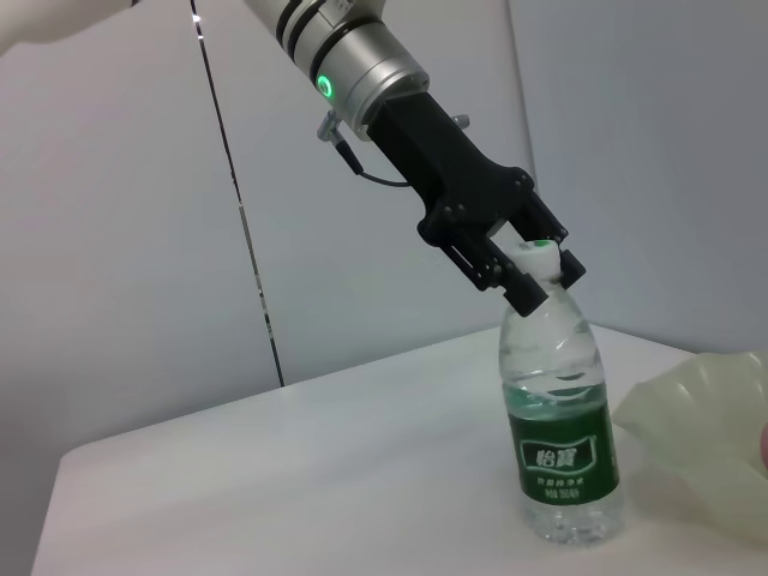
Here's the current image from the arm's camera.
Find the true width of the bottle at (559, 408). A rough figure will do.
60 mm
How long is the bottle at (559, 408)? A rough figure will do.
182 mm
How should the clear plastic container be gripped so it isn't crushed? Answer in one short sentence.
Hold it gently by its firm cap or neck, since the thin plastic sides can squash easily.
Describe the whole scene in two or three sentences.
A silver robot arm with a black gripper reaches down to the white cap of a clear water bottle with a green label. The bottle stands on a white table, with a pale, wavy-edged bowl partly in view at the right. Plain light grey panels form the background.
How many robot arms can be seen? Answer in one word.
One
